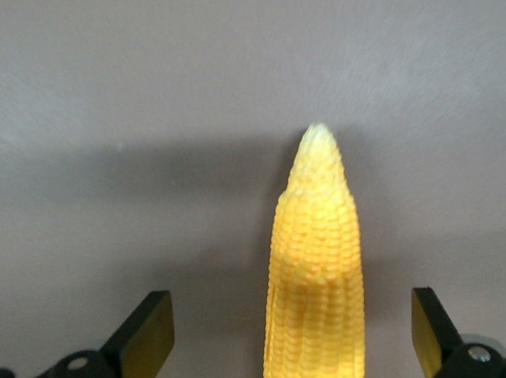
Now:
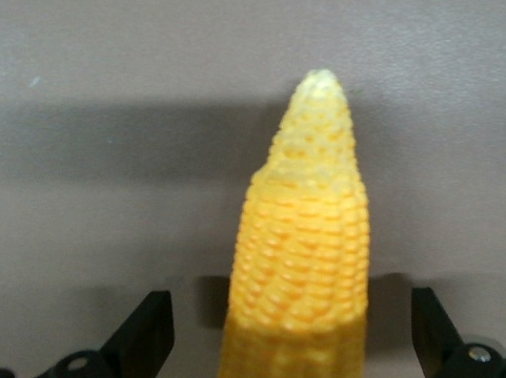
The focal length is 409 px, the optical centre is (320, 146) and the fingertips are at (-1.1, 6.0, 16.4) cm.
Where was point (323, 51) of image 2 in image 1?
[317, 108]
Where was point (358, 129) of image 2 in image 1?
[345, 159]
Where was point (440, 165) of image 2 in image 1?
[406, 178]
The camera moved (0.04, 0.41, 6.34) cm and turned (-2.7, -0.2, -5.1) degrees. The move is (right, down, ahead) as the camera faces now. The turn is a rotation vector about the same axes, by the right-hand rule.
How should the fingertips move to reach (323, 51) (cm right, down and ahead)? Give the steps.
Match in image 1: (317, 108)
Lens distortion: small
With the camera's turn undone = (317, 108) rotated by (2.7, 0.2, 5.1) degrees = (323, 88)
Disparity in y = 88 - 51 = 37 px
Pixels from centre = 88 - 146 = -58 px
Depth = (focal length · move down - pixels from centre · move ahead) / disparity = (409 · 0.41 - (-58) · 6.34) / 37 = (167.69 - (-367.72)) / 37 = 535.41 / 37 = 14.5 cm
Right of the camera = (x - centre x) · depth / focal length = (323 - 320) · 14.5 / 409 = 0.1 cm
Down from the camera = (y - centre y) · depth / focal length = (51 - 146) · 14.5 / 409 = -3.4 cm
Offset = (right, down, depth) - fingertips = (0.1, -3.4, 14.5) - (-1.1, 6.0, 16.4) = (1.2, -9.4, -1.9) cm
If I closed now, would that point be between the fingertips? no
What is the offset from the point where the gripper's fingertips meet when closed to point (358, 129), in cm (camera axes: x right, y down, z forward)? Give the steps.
Match in image 1: (345, 159)
Lens distortion: small
With the camera's turn undone = (345, 159) rotated by (2.7, 0.2, 5.1) degrees = (346, 142)
Disparity in y = 142 - 129 = 13 px
Pixels from centre = 142 - 146 = -4 px
Depth = (focal length · move down - pixels from centre · move ahead) / disparity = (409 · 0.41 - (-4) · 6.34) / 13 = (167.69 - (-25.36)) / 13 = 193.05 / 13 = 14.9 cm
Right of the camera = (x - centre x) · depth / focal length = (358 - 320) · 14.9 / 409 = 1.4 cm
Down from the camera = (y - centre y) · depth / focal length = (129 - 146) · 14.9 / 409 = -0.6 cm
Offset = (right, down, depth) - fingertips = (1.4, -0.6, 14.9) - (-1.1, 6.0, 16.4) = (2.5, -6.6, -1.5) cm
If I closed now, would that point be between the fingertips? no
